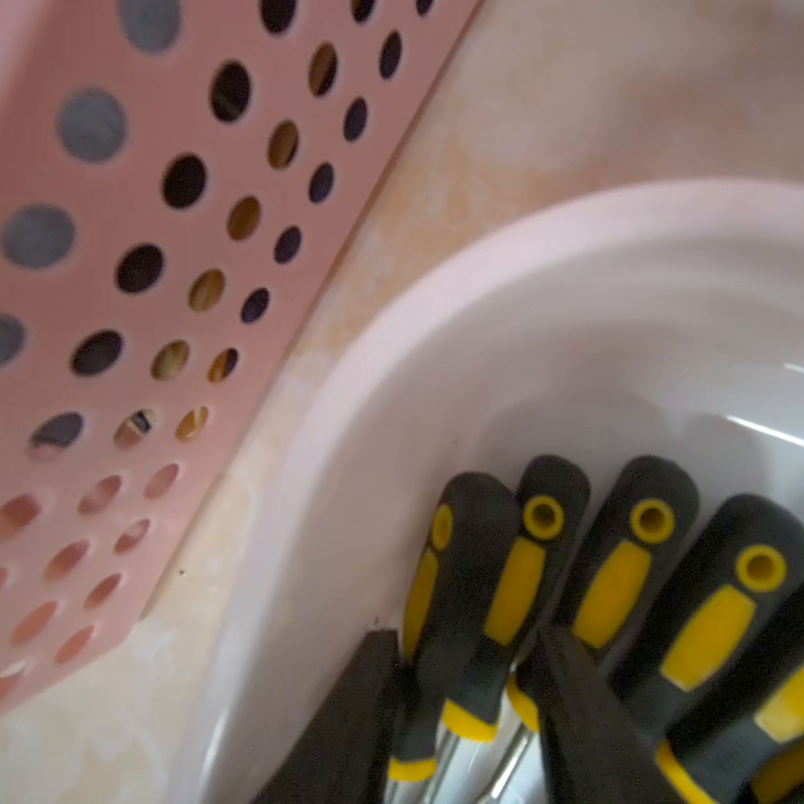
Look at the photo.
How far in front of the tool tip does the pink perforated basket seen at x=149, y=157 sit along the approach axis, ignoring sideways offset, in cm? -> 0.7cm.
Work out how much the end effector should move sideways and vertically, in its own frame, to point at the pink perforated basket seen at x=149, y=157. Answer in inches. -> 1.7in left / 3.4in up.
